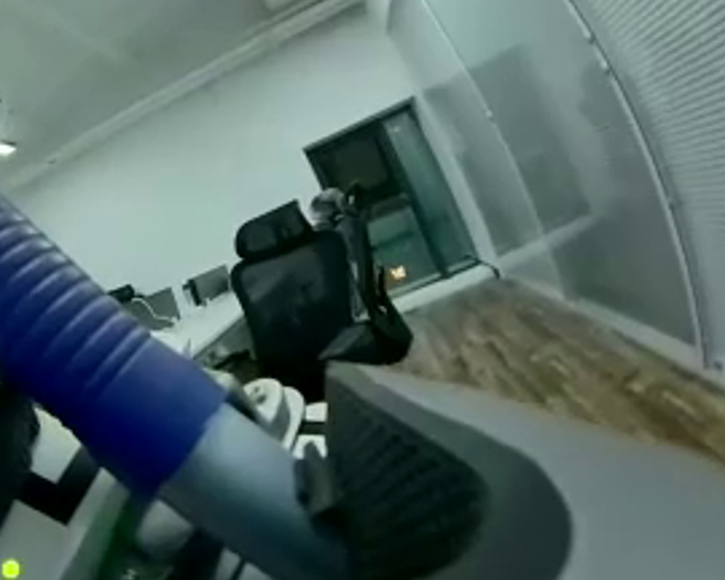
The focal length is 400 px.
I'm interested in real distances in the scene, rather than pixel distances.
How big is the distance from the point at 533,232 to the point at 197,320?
89.58 inches

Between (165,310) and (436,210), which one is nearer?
(165,310)

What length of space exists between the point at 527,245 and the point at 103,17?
4093 millimetres

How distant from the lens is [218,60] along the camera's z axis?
355.8 centimetres

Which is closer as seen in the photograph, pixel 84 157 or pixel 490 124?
pixel 490 124

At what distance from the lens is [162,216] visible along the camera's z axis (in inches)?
160.14

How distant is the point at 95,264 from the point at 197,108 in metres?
2.275

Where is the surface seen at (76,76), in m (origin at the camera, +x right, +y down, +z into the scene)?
(-2.905, -2.212, 3.121)

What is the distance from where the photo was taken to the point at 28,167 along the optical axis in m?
3.695

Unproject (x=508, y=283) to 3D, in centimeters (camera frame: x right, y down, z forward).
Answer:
(128.0, -2.6, 387.8)

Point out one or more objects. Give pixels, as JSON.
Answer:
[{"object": "blue ribbed grip", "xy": [17, 272]}]

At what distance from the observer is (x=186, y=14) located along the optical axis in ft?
10.628

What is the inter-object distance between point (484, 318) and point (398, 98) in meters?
2.257

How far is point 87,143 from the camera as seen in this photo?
3.717 m

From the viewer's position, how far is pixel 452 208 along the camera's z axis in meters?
4.554

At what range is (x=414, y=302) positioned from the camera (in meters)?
4.409

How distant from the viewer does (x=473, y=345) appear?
9.600 feet

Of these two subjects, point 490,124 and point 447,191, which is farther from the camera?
point 447,191
